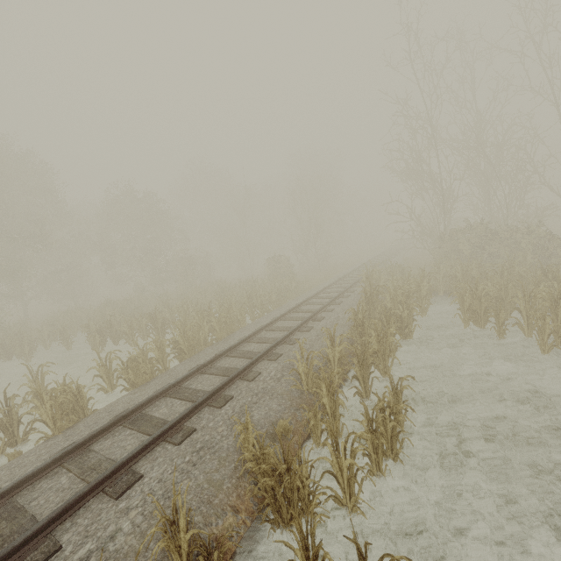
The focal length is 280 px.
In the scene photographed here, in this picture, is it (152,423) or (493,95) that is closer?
(152,423)

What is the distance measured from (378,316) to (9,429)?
12.0 meters

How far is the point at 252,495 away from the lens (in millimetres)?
4273

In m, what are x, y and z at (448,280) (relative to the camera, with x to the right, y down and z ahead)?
(8.58, 0.02, 14.34)

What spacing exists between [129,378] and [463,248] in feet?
60.5

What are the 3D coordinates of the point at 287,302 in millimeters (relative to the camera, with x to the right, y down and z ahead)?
(442, 1325, 16625)

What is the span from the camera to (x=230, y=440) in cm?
563

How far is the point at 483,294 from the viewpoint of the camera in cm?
1000

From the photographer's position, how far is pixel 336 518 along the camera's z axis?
4.63m

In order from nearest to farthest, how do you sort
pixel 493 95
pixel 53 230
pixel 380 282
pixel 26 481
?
pixel 26 481
pixel 380 282
pixel 493 95
pixel 53 230

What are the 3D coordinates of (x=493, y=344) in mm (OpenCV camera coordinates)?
(6808, 2064, 8984)

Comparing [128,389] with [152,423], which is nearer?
[152,423]

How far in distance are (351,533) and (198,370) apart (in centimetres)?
566

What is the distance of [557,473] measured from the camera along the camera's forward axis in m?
4.65

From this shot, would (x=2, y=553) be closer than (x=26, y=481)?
Yes

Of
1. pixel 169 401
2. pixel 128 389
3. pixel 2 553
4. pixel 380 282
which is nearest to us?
pixel 2 553

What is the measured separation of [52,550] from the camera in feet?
12.4

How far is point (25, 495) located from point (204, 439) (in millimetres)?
3067

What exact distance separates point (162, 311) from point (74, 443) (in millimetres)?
13119

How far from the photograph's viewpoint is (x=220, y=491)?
14.9ft

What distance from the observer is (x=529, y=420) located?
5.82 m
